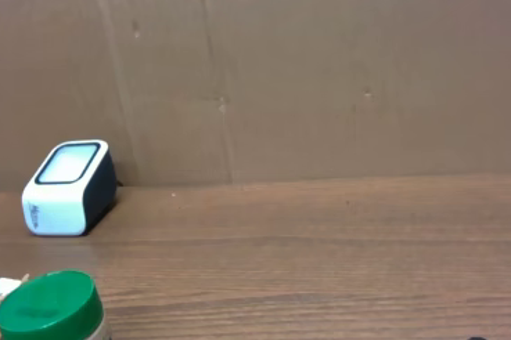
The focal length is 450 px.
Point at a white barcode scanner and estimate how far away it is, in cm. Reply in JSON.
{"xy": [68, 198], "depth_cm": 55.5}
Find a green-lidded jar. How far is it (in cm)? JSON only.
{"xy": [49, 315], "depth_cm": 28.9}
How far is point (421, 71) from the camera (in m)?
0.548
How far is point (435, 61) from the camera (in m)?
0.540
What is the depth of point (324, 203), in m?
0.567
